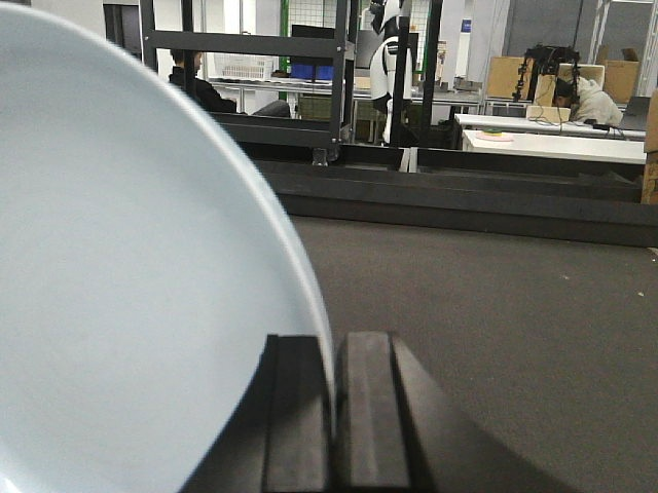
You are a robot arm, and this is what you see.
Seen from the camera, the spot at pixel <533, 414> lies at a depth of 48.7 centimeters.
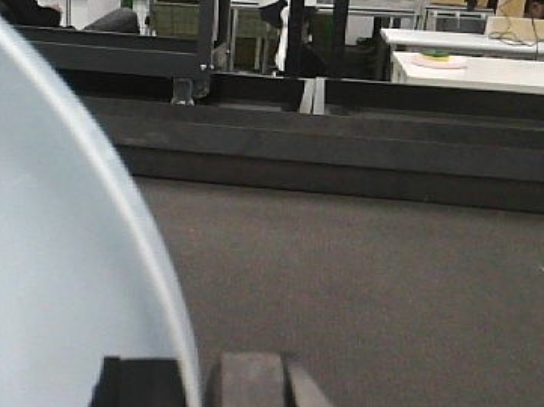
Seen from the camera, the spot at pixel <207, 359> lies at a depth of 60.0 centimeters.
